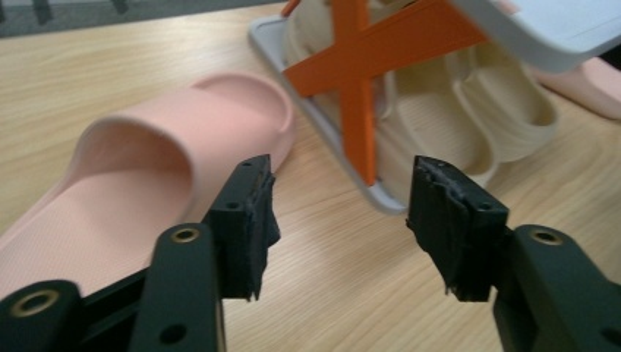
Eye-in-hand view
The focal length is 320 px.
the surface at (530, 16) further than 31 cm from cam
no
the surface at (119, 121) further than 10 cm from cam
yes
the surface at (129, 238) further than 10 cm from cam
yes
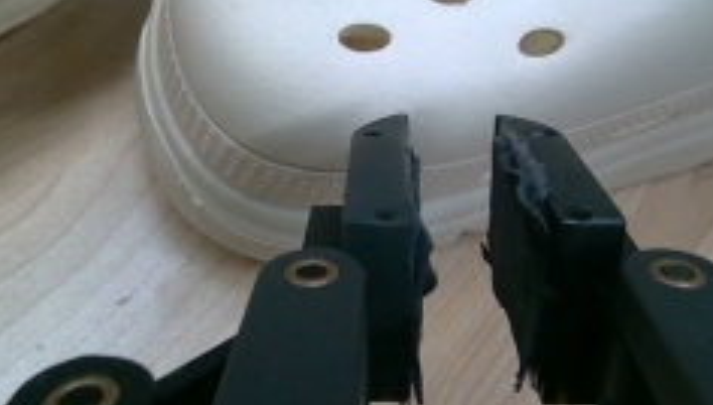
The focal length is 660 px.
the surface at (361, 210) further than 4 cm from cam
yes
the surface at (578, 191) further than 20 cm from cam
no
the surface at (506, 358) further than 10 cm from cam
yes
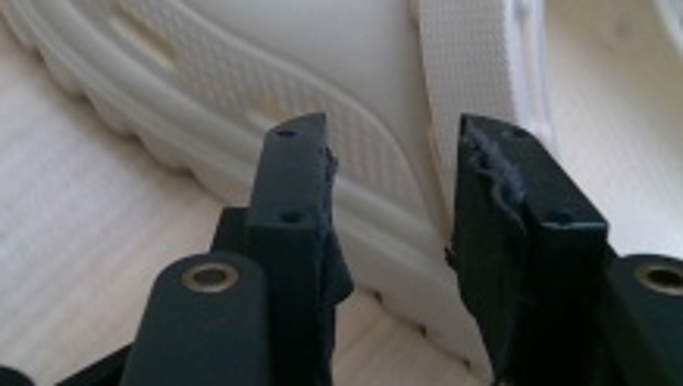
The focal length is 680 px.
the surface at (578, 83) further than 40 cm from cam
no
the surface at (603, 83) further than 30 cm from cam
no
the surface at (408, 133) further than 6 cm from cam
yes
